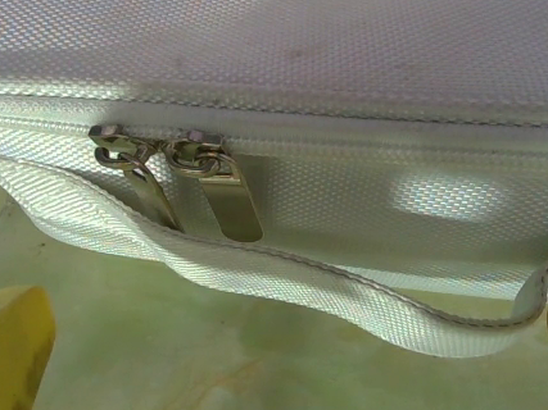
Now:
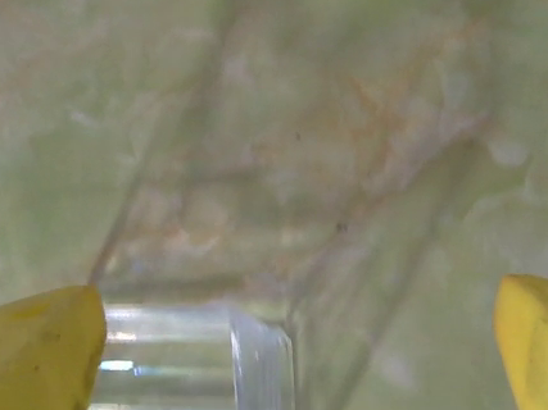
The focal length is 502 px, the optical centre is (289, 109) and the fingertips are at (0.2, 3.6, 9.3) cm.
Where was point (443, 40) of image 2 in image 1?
[206, 387]
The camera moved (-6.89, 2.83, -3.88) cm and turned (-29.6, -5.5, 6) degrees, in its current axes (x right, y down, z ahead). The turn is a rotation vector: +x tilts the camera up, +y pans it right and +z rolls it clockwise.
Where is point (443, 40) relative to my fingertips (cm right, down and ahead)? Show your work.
Same point in image 1: (206, 387)
Lens distortion: small
Corrected for the turn = (206, 387) rotated by (29.6, 5.5, -6) degrees = (276, 106)
Disparity in x = 276 − 443 = -167 px
Pixels from centre = 276 − 289 = -13 px
Depth = (focal length × move right − pixels from centre × move ahead) ÷ disparity = (502 × (-6.89) − (-13) × (-3.88)) ÷ (-167) = (-3458.78 − 50.44) ÷ (-167) = -3509.22 ÷ (-167) = 21.0 cm
Right of the camera = (x − centre x) × depth ÷ focal length = (443 − 289) × 21.0 ÷ 502 = 6.4 cm
Down from the camera = (y − centre y) × depth ÷ focal length = (40 − 109) × 21.0 ÷ 502 = -2.9 cm
From the fingertips = (right, down, depth) − fingertips = (6.4, -2.9, 21.0) − (0.2, 3.6, 9.3) = (6.2, -6.5, 11.7) cm
If I closed now, would that point be between the fingertips? no
